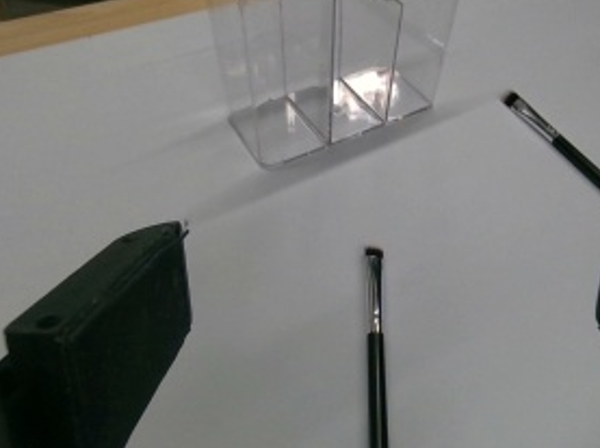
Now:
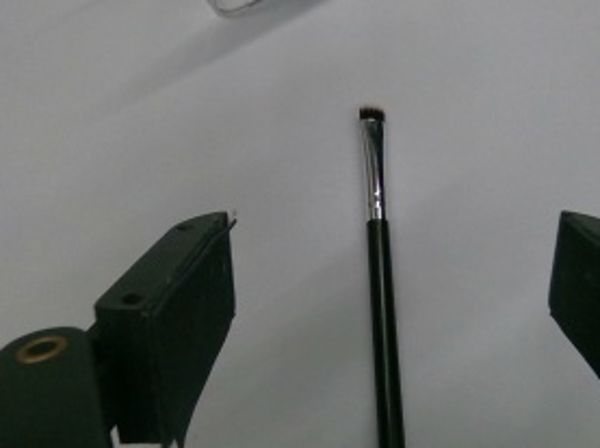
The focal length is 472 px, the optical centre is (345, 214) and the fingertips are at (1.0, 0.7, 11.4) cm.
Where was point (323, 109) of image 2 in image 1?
[335, 246]
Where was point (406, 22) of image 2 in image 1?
[401, 186]
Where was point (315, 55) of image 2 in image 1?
[331, 204]
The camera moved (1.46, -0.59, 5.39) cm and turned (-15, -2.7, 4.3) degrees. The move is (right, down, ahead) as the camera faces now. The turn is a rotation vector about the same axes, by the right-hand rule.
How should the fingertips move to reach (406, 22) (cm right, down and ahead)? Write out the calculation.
Match in image 1: (401, 186)
Lens distortion: small
Without the rotation = (401, 186) rotated by (15, 2.7, -4.3) degrees = (420, 51)
Shift in y = 51 - 22 = 29 px
Pixels from centre = 51 - 214 = -163 px
Depth = (focal length * move down - pixels from centre * move ahead) / shift = (472 * (-0.59) - (-163) * 5.39) / 29 = (-278.48 - (-878.57)) / 29 = 600.09 / 29 = 20.7 cm
Right of the camera = (x - centre x) * depth / focal length = (406 - 345) * 20.7 / 472 = 2.7 cm
Down from the camera = (y - centre y) * depth / focal length = (22 - 214) * 20.7 / 472 = -8.4 cm
From the fingertips = (right, down, depth) - fingertips = (2.7, -8.4, 20.7) - (1.0, 0.7, 11.4) = (1.7, -9.1, 9.3) cm
Would closing now pinch that exact spot? no
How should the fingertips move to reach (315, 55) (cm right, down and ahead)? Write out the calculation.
Match in image 1: (331, 204)
Lens distortion: small
Without the rotation = (331, 204) rotated by (15, 2.7, -4.3) degrees = (348, 77)
Shift in x = 348 - 315 = 33 px
Pixels from centre = 348 - 345 = 3 px
Depth = (focal length * move right - pixels from centre * move ahead) / shift = (472 * 1.46 - 3 * 5.39) / 33 = (689.12 - 16.17) / 33 = 672.95 / 33 = 20.4 cm
Right of the camera = (x - centre x) * depth / focal length = (315 - 345) * 20.4 / 472 = -1.3 cm
Down from the camera = (y - centre y) * depth / focal length = (55 - 214) * 20.4 / 472 = -6.9 cm
From the fingertips = (right, down, depth) - fingertips = (-1.3, -6.9, 20.4) - (1.0, 0.7, 11.4) = (-2.3, -7.6, 9.0) cm
Would closing now pinch that exact spot? no
